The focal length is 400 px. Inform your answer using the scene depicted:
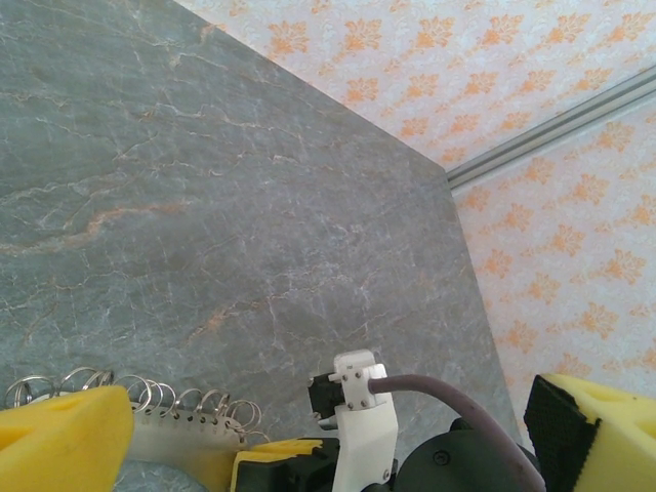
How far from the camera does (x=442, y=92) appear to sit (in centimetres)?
62.6

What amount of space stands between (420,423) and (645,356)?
1.284ft

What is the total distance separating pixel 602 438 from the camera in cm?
7.0

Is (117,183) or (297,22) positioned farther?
(297,22)

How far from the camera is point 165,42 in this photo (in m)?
0.393

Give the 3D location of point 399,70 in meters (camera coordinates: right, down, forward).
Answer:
(0.108, -0.251, 0.571)

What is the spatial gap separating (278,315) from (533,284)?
0.548 m

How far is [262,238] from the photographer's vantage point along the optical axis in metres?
0.394

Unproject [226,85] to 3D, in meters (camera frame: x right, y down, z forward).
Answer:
(-0.105, -0.175, 0.435)

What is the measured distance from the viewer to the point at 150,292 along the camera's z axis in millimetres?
294

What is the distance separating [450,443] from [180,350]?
20.7 centimetres

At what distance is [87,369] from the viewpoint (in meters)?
0.247

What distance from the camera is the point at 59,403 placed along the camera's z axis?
0.082 meters

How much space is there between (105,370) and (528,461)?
0.786 feet

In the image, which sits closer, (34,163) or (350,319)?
(34,163)

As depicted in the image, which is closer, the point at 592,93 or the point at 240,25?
the point at 240,25

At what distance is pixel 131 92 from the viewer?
344mm
